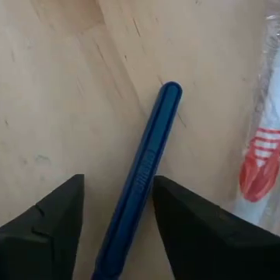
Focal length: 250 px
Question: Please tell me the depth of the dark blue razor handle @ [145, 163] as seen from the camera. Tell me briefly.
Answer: Around 10.9 centimeters.

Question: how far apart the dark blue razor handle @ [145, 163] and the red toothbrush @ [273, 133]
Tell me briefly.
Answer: About 6.0 centimeters.

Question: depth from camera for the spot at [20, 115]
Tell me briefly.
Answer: Roughly 11.0 centimeters.

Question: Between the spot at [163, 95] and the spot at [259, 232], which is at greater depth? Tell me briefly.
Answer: Farther: the spot at [163, 95]

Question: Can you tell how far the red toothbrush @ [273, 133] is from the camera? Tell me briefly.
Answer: 12.3 centimeters from the camera.

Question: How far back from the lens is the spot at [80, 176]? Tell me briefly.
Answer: Roughly 10.1 centimeters.

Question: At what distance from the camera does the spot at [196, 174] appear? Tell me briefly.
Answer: The spot at [196, 174] sits about 11.9 centimeters away.

